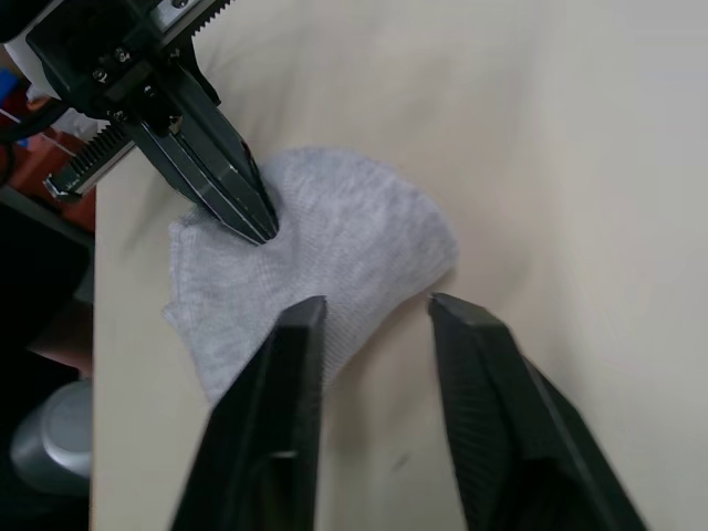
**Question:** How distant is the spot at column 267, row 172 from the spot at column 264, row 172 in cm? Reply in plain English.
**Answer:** I'd say 0.1 centimeters.

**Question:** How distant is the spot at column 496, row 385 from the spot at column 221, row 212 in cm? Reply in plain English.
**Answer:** I'd say 10.8 centimeters.

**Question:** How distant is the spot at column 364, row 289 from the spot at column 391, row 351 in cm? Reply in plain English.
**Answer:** I'd say 2.0 centimeters.

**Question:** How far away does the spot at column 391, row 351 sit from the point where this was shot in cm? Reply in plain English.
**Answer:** Close to 11.7 centimeters.

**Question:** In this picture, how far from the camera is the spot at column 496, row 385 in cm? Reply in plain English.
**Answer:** Its depth is about 6.5 centimeters.

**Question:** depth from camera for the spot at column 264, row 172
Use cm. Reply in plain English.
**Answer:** Somewhere near 15.4 centimeters.

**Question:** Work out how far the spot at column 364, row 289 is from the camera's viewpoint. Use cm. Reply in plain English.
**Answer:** Estimated at 11.0 centimeters.

